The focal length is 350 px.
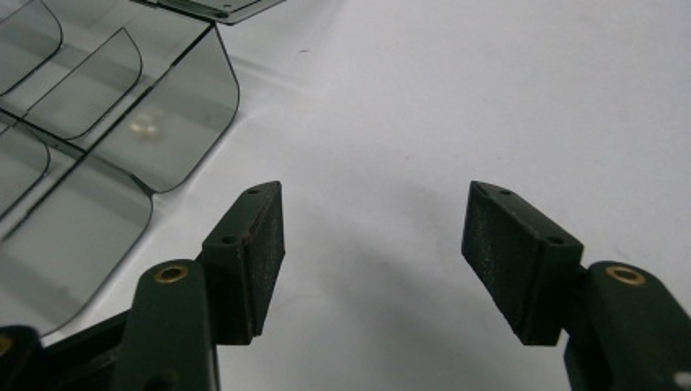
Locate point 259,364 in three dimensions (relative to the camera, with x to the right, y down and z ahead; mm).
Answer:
(-27, 55, 115)

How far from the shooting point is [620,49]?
17.0cm

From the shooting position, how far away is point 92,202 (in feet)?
0.38

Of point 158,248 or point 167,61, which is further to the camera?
point 167,61

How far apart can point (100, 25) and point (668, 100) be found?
0.29m

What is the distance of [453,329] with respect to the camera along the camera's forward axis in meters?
0.12

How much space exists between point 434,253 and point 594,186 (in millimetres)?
70

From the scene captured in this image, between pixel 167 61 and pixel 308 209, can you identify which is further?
pixel 167 61

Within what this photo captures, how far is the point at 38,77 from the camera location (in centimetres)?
18.0

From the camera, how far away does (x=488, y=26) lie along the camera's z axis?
181 mm

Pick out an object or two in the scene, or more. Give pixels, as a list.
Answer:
- clear compartment box (123, 153)

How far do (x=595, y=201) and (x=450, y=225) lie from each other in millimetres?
57

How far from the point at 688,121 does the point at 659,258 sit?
69mm

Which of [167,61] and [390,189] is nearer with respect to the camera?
[390,189]

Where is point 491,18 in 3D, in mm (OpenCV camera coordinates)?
(77, -93, 184)

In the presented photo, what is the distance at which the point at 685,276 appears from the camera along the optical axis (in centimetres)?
12.0

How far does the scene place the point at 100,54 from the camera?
0.18 meters

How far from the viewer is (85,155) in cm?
10.3
